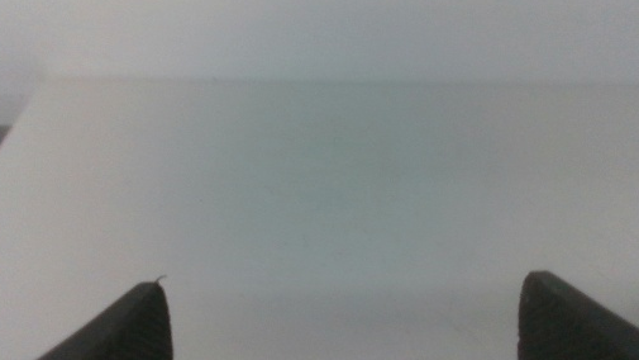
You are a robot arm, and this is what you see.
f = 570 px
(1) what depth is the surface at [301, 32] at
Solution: Close to 0.593 m.
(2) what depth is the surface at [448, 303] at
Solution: Close to 0.360 m.
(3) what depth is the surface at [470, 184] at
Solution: Close to 0.476 m.
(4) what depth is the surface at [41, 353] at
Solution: Close to 0.315 m.
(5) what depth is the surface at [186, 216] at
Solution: Close to 0.424 m.
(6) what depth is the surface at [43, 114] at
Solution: Close to 0.547 m.
